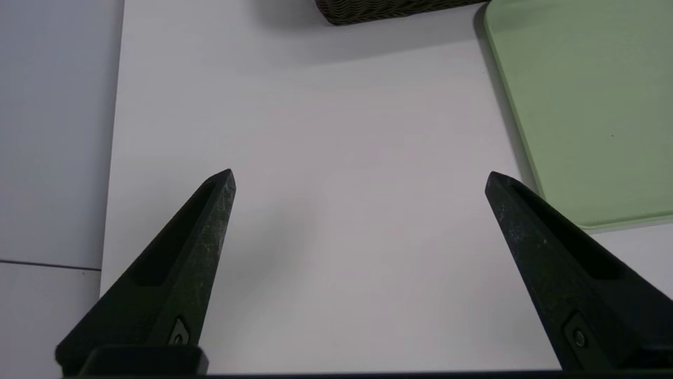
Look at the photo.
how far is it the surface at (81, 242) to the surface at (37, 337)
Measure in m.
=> About 0.086 meters
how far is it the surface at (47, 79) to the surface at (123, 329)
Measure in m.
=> About 0.412 meters
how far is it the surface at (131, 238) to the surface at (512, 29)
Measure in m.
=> About 0.463 meters
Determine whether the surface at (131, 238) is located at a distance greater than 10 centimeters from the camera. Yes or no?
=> Yes
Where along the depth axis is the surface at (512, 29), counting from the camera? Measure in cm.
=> About 37.1 centimeters
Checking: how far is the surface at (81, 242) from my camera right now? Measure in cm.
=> About 32.0 centimeters
